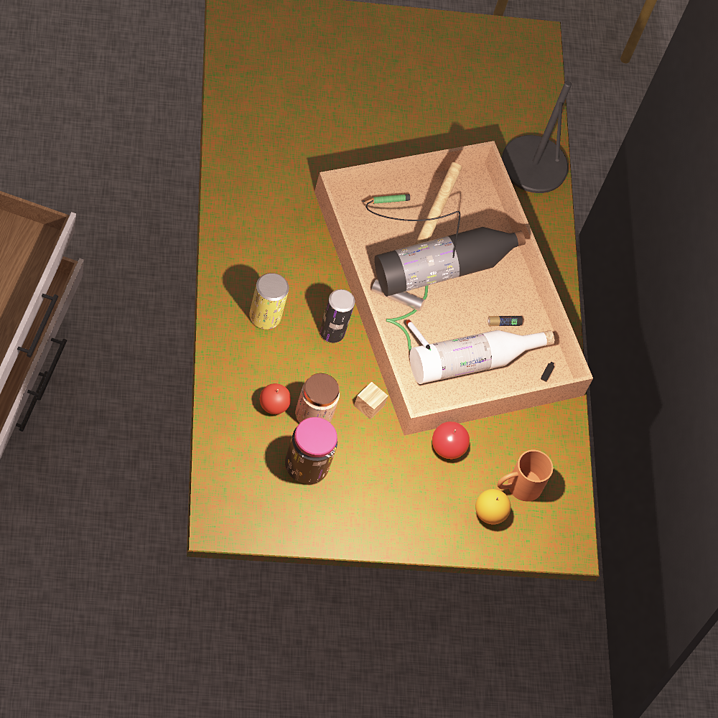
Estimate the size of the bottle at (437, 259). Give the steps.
True span: about 31.9 cm
Endpoints: (377, 276), (524, 237)
Apparent span = sqrt((524 - 377)^2 + (276 - 237)^2) = 152 px
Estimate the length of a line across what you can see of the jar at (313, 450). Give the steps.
True span: about 8.6 cm
Endpoints: (290, 443), (332, 457)
Apparent span = sqrt((332 - 290)^2 + (457 - 443)^2) = 44 px
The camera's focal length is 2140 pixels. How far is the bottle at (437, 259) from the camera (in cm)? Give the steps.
Distance = focal length * true span / apparent span = 2140 * 31.9 / 152 = 449.1 cm
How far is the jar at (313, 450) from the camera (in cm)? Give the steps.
Distance = focal length * true span / apparent span = 2140 * 8.6 / 44 = 418.3 cm
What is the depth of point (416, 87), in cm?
476.0
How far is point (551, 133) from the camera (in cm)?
475.9
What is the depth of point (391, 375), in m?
4.321
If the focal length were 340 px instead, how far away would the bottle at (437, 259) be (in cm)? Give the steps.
Distance = focal length * true span / apparent span = 340 * 31.9 / 152 = 71.4 cm
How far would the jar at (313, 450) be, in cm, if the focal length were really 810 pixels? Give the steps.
Distance = focal length * true span / apparent span = 810 * 8.6 / 44 = 158.3 cm
